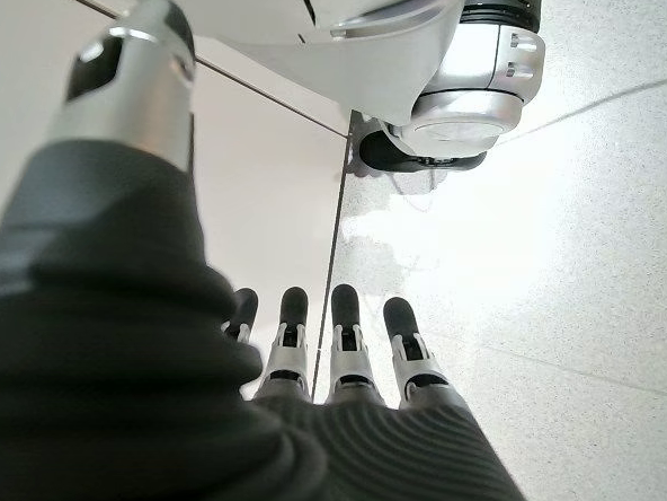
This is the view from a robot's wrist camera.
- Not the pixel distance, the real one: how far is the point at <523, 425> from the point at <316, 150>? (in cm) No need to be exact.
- 56 cm
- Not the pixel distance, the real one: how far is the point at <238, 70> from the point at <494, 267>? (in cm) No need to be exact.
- 51 cm
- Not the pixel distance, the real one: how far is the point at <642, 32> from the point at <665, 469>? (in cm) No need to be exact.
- 63 cm
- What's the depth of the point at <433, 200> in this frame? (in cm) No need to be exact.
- 62 cm
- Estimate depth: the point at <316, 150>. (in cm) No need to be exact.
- 46 cm
